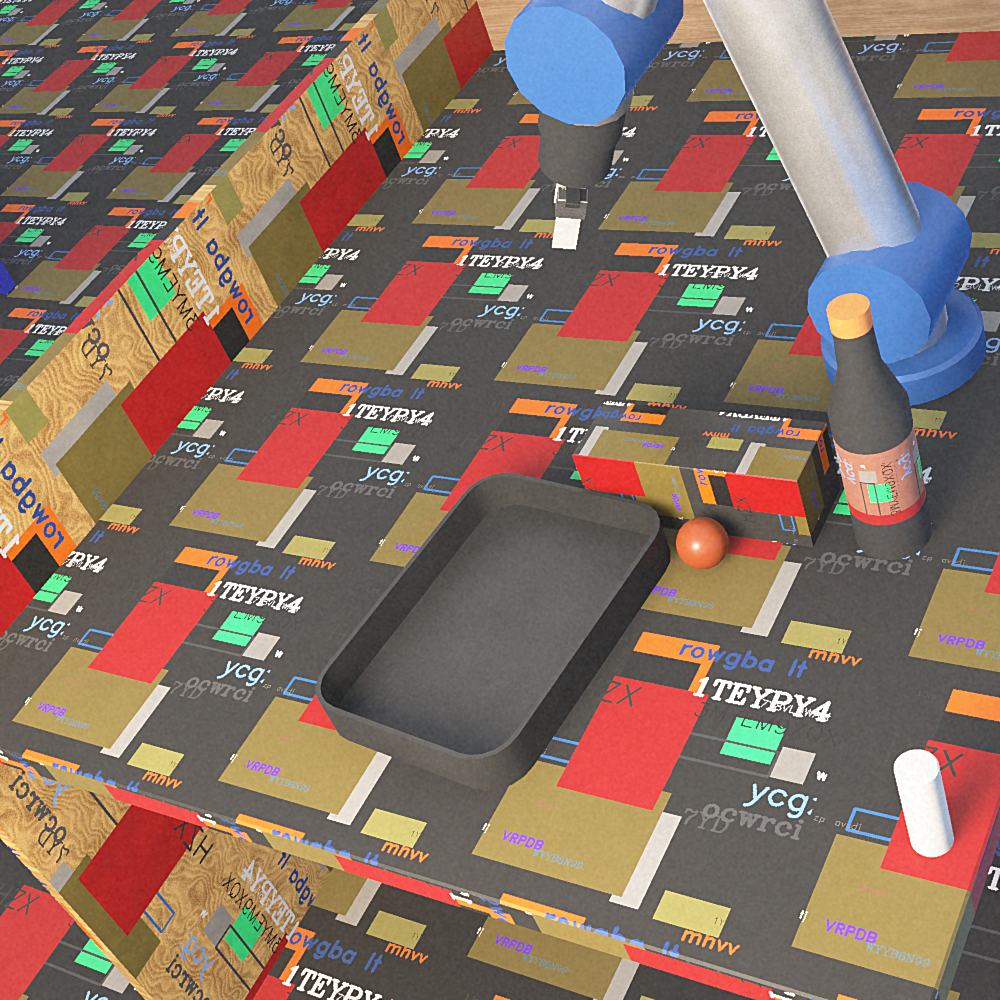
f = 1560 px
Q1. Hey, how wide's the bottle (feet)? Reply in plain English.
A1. My estimate is 0.2ft.

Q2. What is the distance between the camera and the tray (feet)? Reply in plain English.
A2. 4.3ft or so.

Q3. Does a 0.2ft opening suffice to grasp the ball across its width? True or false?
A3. true

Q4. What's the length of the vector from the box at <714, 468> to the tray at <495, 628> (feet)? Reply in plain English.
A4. Looks like 0.7ft.

